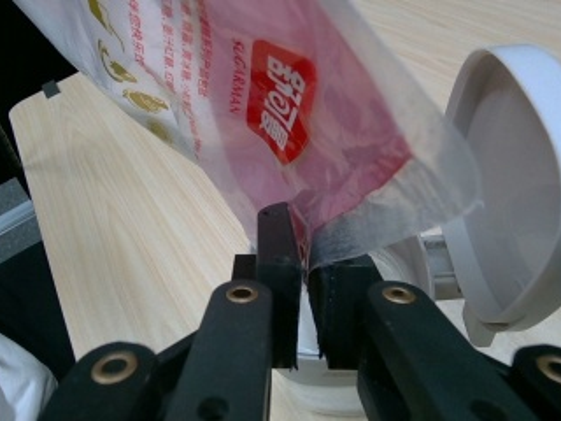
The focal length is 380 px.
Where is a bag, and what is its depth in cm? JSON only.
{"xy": [263, 83], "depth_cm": 9.7}
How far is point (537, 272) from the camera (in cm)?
8.8
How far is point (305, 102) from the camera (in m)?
0.090
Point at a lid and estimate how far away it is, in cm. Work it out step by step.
Location: (532, 241)
Endpoints: (533, 46), (533, 323)
Span in the image = 323 - 46 = 277 px
Physical span ≈ 7.3 cm
Depth = focal length · physical span / span in the image = 380 · 7.3 / 277 = 10.0 cm
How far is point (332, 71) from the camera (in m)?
0.081
